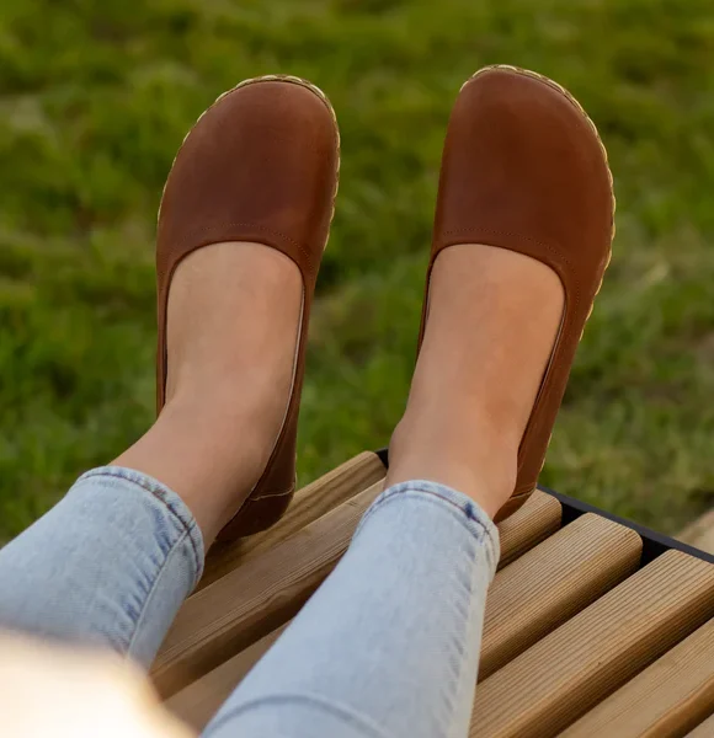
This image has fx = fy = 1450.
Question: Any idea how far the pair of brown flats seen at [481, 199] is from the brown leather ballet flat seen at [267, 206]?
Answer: 0.114 m

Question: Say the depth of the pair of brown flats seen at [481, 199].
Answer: 0.772 m

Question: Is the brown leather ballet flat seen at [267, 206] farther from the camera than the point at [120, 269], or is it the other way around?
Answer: the point at [120, 269]

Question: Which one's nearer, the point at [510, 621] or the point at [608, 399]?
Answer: the point at [510, 621]

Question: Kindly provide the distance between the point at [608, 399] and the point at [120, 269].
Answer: 0.364 m

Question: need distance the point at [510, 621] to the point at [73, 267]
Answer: 0.520 m

